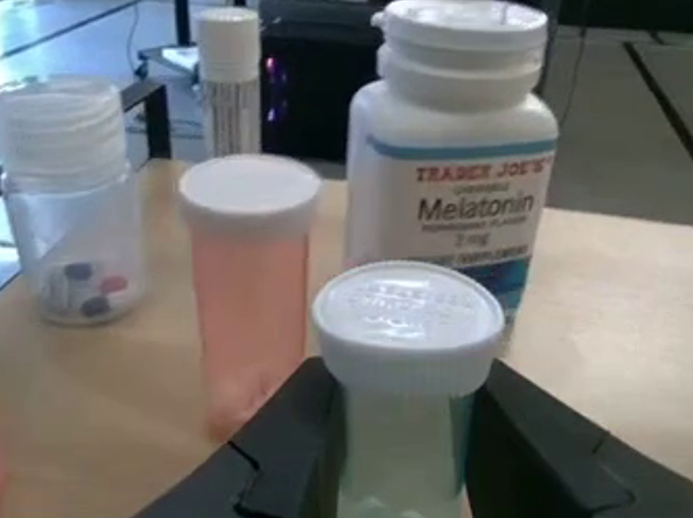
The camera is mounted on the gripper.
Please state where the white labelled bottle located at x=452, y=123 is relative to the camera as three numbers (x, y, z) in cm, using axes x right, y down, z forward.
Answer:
(2.6, -3.4, 15.6)
